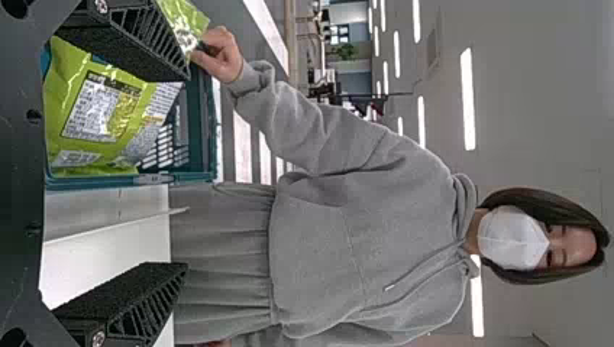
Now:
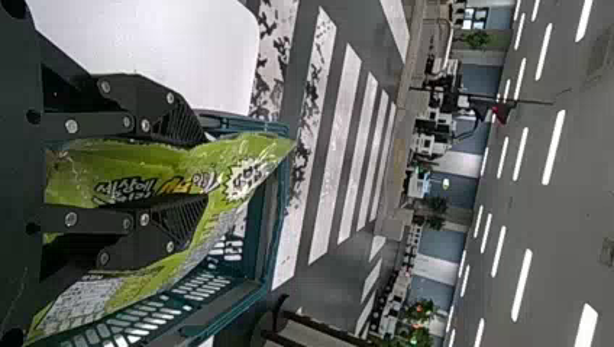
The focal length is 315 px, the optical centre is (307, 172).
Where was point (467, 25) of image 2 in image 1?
[334, 40]
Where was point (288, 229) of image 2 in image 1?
hidden
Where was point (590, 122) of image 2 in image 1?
[440, 101]
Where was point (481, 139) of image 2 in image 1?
hidden
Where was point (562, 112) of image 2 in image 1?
[420, 97]
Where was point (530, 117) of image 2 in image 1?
[400, 107]
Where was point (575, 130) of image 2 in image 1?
[432, 110]
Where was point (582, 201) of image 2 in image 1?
[450, 163]
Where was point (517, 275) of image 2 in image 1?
hidden
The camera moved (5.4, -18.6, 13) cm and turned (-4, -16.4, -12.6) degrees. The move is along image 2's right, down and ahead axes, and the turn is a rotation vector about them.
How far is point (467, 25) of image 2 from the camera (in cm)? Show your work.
In image 1: (334, 40)
Lens distortion: small
Without the rotation = (334, 40) rotated by (4, 16.4, 12.6) degrees = (467, 22)
Disparity in y = 22 - 25 = -3 px, too small to triangulate
Depth ≈ 1264.9 cm
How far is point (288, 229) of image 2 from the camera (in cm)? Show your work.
In image 1: hidden, so can't triangulate
Depth ≈ 261.0 cm
